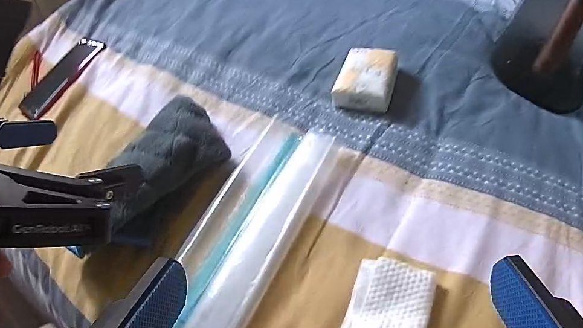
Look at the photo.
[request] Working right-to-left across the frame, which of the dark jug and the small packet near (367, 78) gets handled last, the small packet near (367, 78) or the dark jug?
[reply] the small packet
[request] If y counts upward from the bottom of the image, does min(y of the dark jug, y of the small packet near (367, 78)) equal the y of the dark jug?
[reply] no
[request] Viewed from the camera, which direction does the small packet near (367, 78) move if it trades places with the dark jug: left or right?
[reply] right
